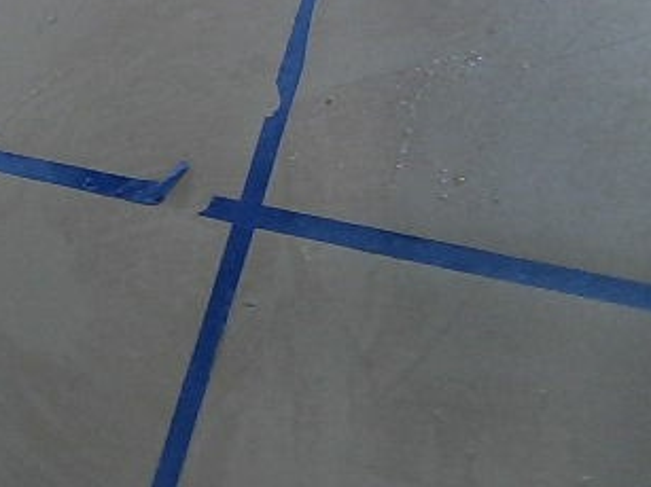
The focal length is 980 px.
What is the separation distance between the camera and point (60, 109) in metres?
0.446

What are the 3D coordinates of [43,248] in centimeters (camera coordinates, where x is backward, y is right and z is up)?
(-42.5, -12.5, -0.3)

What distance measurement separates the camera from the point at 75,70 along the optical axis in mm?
451

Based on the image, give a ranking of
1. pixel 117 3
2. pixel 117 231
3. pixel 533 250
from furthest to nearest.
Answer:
1. pixel 117 3
2. pixel 117 231
3. pixel 533 250

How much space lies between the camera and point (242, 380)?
394 millimetres

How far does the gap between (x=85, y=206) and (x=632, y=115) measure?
231mm

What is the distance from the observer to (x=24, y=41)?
1.513ft

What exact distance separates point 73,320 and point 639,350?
0.731ft

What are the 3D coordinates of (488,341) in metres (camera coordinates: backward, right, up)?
(-0.385, 0.061, -0.037)

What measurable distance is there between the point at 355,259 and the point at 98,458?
0.430ft

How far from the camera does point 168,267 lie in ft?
1.357

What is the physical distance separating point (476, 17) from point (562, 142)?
68mm

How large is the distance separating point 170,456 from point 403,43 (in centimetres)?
20.0

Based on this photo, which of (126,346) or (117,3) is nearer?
(126,346)

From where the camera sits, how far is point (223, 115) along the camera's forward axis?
1.415 ft

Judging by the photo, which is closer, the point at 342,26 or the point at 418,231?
the point at 418,231

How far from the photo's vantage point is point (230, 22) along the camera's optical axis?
1.462ft

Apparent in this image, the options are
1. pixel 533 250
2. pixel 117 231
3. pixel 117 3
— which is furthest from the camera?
pixel 117 3

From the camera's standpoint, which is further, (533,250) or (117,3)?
(117,3)

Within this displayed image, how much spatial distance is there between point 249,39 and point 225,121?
0.138ft

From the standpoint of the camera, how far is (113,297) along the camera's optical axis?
41.3cm

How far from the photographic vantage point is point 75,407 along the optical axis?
1.314ft

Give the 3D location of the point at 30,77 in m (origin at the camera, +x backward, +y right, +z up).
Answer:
(-0.454, -0.141, 0.080)
